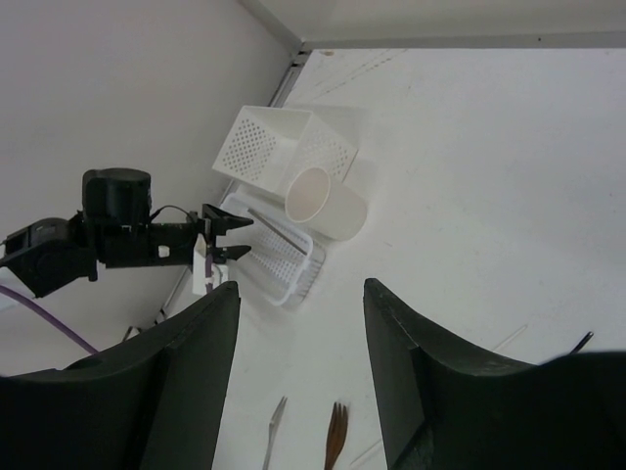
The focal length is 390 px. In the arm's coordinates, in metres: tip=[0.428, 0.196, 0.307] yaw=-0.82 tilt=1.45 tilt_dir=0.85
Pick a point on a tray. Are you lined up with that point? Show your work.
Tray: at (284, 259)
Where the gripper would land if it went straight down: (516, 385)
Offset right in the picture ≈ -0.281 m
Offset up in the picture ≈ 0.215 m
Picture right, in the arm's axes = (cos(yaw), sin(yaw)) = (cos(-0.82), sin(-0.82)) = (0.682, -0.731)
Picture up, in the arm's axes = (-sin(yaw), cos(yaw)) = (0.731, 0.682)
Move = offset right * picture right + offset up * picture up = -0.281 * (0.682, -0.731) + 0.215 * (0.731, 0.682) = (-0.034, 0.352) m
Target = tip + move = (0.428, 0.196) + (-0.034, 0.352) = (0.394, 0.548) m
Length of the move = sqrt((-0.034)^2 + 0.352^2) = 0.354 m
Lined up (within 0.02 m)? 0.354 >= 0.02, so no
